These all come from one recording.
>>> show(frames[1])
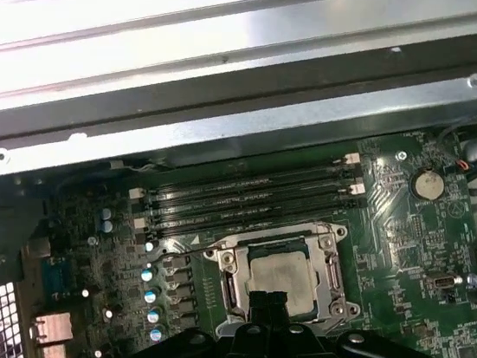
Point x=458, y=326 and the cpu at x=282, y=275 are 131 millimeters apart.
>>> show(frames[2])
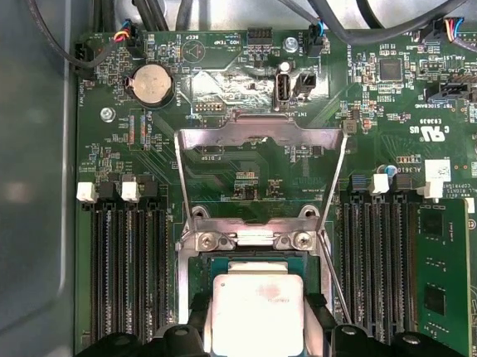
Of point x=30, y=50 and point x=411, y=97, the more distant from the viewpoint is point x=411, y=97.
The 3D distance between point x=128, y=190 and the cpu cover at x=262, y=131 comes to 70 millimeters.
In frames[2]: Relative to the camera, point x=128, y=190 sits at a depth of 149 millimeters.
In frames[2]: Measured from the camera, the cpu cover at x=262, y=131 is 167 millimeters away.
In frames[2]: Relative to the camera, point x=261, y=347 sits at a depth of 154 millimeters.
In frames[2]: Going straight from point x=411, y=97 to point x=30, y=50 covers 179 millimeters.
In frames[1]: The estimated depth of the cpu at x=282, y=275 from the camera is 235 millimeters.
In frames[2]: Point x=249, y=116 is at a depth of 165 millimeters.
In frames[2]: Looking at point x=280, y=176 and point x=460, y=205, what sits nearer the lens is point x=460, y=205.
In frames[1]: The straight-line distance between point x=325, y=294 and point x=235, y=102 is 180 millimeters.
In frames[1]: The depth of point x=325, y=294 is 234 millimeters.
